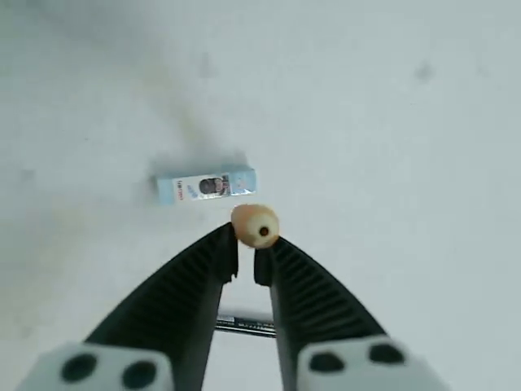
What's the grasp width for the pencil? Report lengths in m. roughly 0.016 m
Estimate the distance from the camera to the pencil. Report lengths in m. roughly 0.127 m
